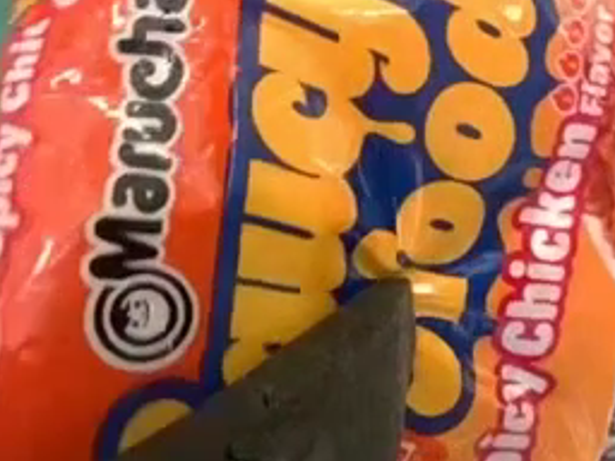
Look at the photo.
<question>Between point [414, 222] and point [339, 452], which is further from where the shot was taken?</question>
<answer>Point [414, 222]</answer>
<question>I need to know: is point [39, 224] over 0.06 metres from the camera? Yes or no?</question>
<answer>Yes</answer>
<question>Please tell me whether point [380, 361] or point [534, 229] is farther from the camera.</question>
<answer>Point [534, 229]</answer>
<question>Distance between point [534, 229] and point [380, 361] please
Give it in m.</question>
<answer>0.037 metres</answer>
<question>Report the depth value at point [529, 253]. Give it in m.</question>
<answer>0.111 metres</answer>
<question>Estimate how far from the lens point [448, 238] is. Give it in m.</question>
<answer>0.108 metres</answer>
